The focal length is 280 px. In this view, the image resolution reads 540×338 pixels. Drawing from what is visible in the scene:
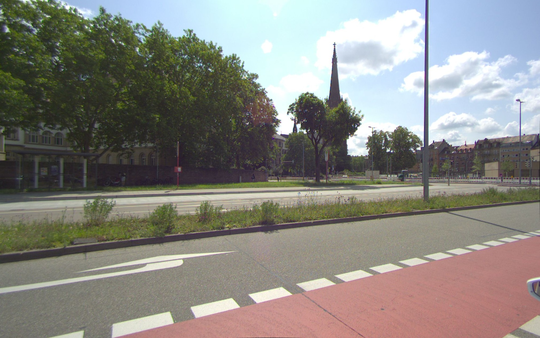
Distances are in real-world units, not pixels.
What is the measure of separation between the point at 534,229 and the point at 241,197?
41.9ft

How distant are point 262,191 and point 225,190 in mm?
2771

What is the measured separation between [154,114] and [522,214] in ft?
85.7

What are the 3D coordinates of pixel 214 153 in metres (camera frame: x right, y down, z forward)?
(-8.91, -2.52, 42.73)

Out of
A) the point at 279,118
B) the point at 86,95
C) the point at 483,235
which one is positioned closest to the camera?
the point at 483,235

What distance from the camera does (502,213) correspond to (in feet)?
32.3

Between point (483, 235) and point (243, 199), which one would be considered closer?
point (483, 235)

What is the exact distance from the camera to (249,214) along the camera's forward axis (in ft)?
26.3

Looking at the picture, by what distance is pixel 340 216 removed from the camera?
8.13m

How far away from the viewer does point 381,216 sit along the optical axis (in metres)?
8.84

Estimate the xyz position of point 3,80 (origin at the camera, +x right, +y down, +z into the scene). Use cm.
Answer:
(-1689, -544, 1740)

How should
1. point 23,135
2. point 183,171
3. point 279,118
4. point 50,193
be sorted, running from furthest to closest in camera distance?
point 23,135, point 279,118, point 183,171, point 50,193

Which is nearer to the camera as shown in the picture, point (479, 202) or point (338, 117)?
point (479, 202)

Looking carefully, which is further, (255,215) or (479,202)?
(479,202)

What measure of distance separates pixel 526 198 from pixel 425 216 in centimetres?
1014

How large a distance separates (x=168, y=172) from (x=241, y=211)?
30.2 m

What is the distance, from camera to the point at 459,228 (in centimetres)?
720

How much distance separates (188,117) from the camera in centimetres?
3115

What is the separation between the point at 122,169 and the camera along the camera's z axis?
99.1ft

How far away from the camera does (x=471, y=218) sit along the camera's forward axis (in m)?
8.92

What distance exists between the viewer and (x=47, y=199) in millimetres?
14792

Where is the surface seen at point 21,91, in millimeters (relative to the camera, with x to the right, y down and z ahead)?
(-19654, -5937, 21690)

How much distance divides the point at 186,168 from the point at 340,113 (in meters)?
21.3
